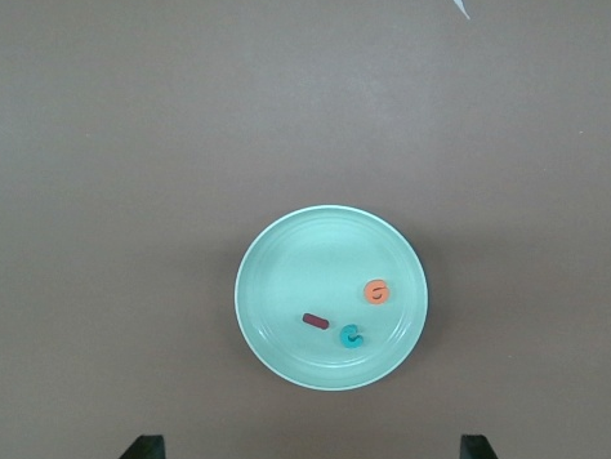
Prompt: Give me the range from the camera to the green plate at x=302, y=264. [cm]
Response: The depth is 52.7 cm.

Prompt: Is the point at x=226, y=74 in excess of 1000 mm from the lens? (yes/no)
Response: no

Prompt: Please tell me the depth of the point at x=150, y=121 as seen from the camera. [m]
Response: Approximately 0.528 m.

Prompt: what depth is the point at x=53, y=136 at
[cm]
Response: I'd estimate 54.1 cm.

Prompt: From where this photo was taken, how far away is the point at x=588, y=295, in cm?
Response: Somewhere near 50.4 cm.

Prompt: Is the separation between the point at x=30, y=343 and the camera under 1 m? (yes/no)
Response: yes

